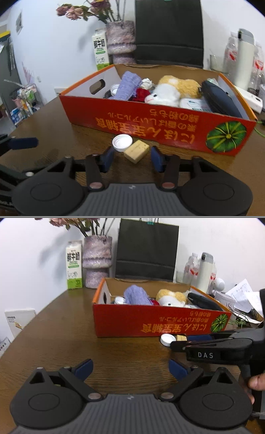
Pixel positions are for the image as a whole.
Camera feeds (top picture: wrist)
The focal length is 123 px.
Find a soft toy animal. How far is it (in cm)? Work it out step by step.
Pixel: (172, 92)
Edges: (151, 93), (180, 96)
Size in pixels = √((180 − 151)² + (96 − 93)²) = 29 px
Physical size ≈ 5.4 cm
Depth = focal length × physical size / size in pixels = 123 × 5.4 / 29 = 22.9 cm
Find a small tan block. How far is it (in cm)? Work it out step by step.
Pixel: (136, 150)
Edges: (127, 159), (145, 143)
Size in pixels = √((145 − 127)² + (159 − 143)²) = 24 px
Physical size ≈ 3.4 cm
Depth = focal length × physical size / size in pixels = 123 × 3.4 / 24 = 17.4 cm
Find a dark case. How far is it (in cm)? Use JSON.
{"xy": [218, 99], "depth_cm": 13.8}
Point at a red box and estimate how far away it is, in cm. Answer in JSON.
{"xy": [149, 119], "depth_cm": 15.6}
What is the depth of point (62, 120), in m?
0.263
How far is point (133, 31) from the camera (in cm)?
41.6
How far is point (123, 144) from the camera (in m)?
0.177
